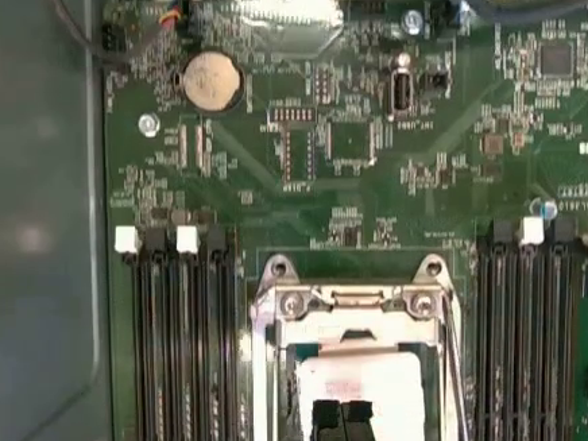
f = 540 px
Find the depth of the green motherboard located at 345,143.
0.191 metres.
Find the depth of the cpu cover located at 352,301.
0.189 metres.
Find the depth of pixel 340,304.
0.189 metres.
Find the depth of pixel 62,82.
0.170 metres.
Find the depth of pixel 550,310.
0.188 metres.
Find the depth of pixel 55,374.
0.165 metres.
